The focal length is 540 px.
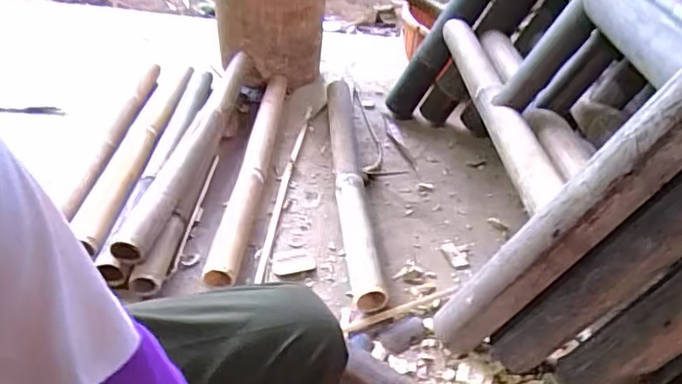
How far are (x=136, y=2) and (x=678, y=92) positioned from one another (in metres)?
2.04

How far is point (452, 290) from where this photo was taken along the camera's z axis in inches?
32.76

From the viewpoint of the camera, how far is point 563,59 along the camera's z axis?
2.629 feet

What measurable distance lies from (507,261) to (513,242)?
0.03 m

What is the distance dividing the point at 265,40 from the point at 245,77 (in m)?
0.10

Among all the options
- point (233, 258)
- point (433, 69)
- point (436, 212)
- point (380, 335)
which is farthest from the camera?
point (433, 69)

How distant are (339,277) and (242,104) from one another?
51.4 cm

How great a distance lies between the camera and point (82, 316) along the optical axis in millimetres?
228

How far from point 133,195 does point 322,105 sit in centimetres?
50.5

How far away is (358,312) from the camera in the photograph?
791 mm

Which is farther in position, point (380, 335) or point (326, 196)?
point (326, 196)

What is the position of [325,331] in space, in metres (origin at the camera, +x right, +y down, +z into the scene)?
(-0.013, 0.121, 0.468)

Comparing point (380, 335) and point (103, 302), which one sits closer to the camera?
point (103, 302)

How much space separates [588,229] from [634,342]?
0.15 metres

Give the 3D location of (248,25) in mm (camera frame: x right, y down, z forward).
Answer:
(-201, -362, 1175)

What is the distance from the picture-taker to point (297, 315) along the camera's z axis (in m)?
0.47

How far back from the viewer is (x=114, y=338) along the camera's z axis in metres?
0.24

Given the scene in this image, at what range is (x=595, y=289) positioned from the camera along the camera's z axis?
63.8 cm

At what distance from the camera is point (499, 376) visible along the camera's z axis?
0.73m

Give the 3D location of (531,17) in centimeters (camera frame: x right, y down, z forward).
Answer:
(36.2, -33.2, 102.5)

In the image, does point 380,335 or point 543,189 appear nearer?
point 543,189

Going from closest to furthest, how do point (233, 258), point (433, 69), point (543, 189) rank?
point (543, 189) → point (233, 258) → point (433, 69)

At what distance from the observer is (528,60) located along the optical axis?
0.81 m
